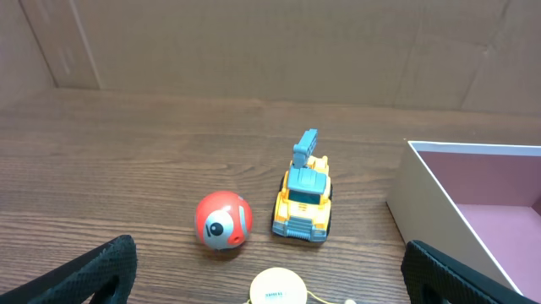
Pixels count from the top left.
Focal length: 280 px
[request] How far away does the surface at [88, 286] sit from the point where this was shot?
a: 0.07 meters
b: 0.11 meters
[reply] a: 0.07 meters
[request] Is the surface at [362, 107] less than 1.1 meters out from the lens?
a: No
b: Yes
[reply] b: Yes
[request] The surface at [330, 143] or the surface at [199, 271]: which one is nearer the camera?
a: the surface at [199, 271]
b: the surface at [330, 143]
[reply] a: the surface at [199, 271]
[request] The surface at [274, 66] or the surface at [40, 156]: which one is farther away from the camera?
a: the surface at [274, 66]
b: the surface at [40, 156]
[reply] a: the surface at [274, 66]
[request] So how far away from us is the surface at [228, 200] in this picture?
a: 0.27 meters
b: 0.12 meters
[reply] a: 0.27 meters
